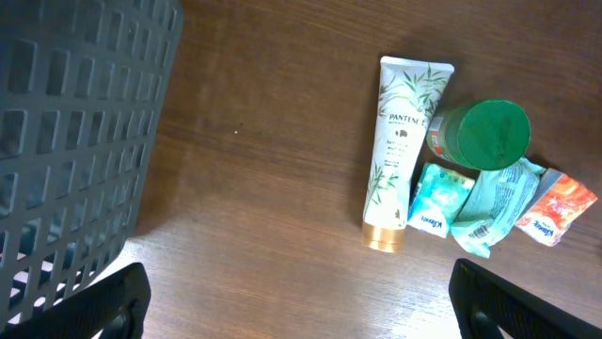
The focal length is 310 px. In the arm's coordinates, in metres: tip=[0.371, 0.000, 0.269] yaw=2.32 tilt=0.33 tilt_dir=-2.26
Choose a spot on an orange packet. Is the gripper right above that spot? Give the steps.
Orange packet: pixel (562, 199)
Spot straight below the gripper: (311, 167)
Gap right in the picture ≈ 0.254 m
Gap up in the picture ≈ -0.019 m
Picture right, in the arm's axes = (cos(yaw), sin(yaw)) = (cos(2.32), sin(2.32)) = (-0.681, 0.732)
Picture up, in the arm's axes = (-sin(yaw), cos(yaw)) = (-0.732, -0.681)
Move = gap right * picture right + gap up * picture up = 0.254 * (-0.681, 0.732) + (-0.019) * (-0.732, -0.681) = (-0.159, 0.199) m
New position = tip + move = (0.371, 0.000) + (-0.159, 0.199) = (0.212, 0.199) m
Distance to move = sqrt((-0.159)^2 + 0.199^2) = 0.255 m
Lined up (within 0.02 m)? 0.255 >= 0.02, so no
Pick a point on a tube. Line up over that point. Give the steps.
Tube: pixel (415, 80)
Spot straight below the gripper: (311, 167)
Gap right in the picture ≈ 0.110 m
Gap up in the picture ≈ 0.100 m
Picture right, in the arm's axes = (cos(yaw), sin(yaw)) = (cos(2.32), sin(2.32)) = (-0.681, 0.732)
Picture up, in the arm's axes = (-sin(yaw), cos(yaw)) = (-0.732, -0.681)
Move = gap right * picture right + gap up * picture up = 0.110 * (-0.681, 0.732) + 0.100 * (-0.732, -0.681) = (-0.148, 0.012) m
New position = tip + move = (0.371, 0.000) + (-0.148, 0.012) = (0.223, 0.012) m
Distance to move = sqrt((-0.148)^2 + 0.012^2) = 0.148 m
Lined up before moving (within 0.02 m)? 0.148 >= 0.02, so no
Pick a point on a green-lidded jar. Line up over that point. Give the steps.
Green-lidded jar: pixel (480, 133)
Spot straight below the gripper: (311, 167)
Gap right in the picture ≈ 0.153 m
Gap up in the picture ≈ 0.045 m
Picture right, in the arm's axes = (cos(yaw), sin(yaw)) = (cos(2.32), sin(2.32)) = (-0.681, 0.732)
Picture up, in the arm's axes = (-sin(yaw), cos(yaw)) = (-0.732, -0.681)
Move = gap right * picture right + gap up * picture up = 0.153 * (-0.681, 0.732) + 0.045 * (-0.732, -0.681) = (-0.137, 0.081) m
New position = tip + move = (0.371, 0.000) + (-0.137, 0.081) = (0.234, 0.081) m
Distance to move = sqrt((-0.137)^2 + 0.081^2) = 0.159 m
Lined up before moving (within 0.02 m)? 0.159 >= 0.02, so no
